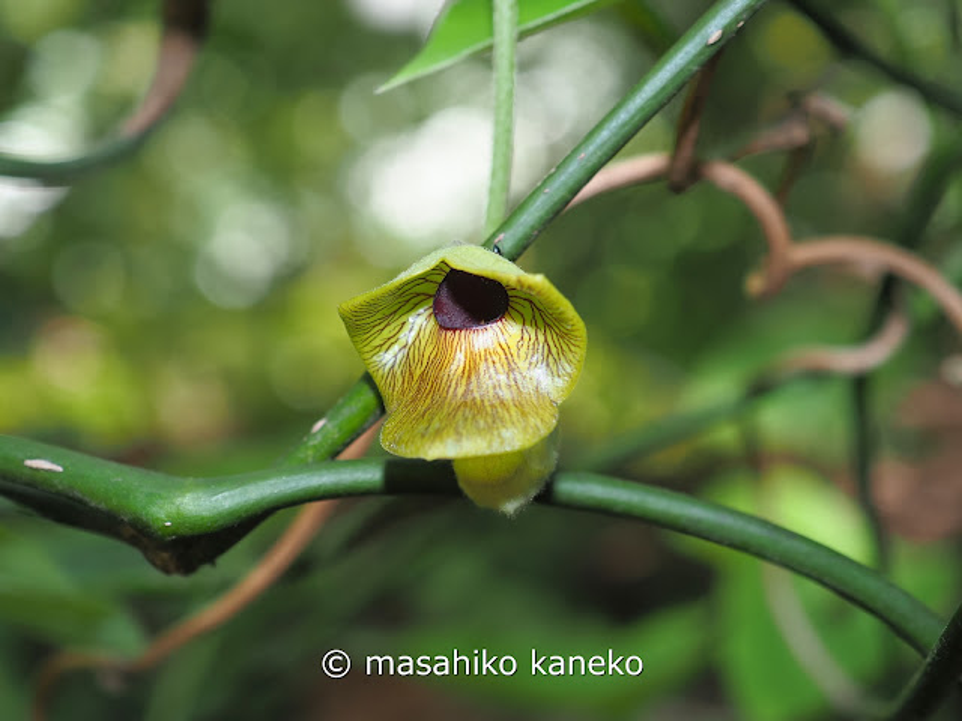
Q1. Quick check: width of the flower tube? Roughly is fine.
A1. About 0.02 m

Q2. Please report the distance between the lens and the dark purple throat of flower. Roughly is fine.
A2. About 0.11 m

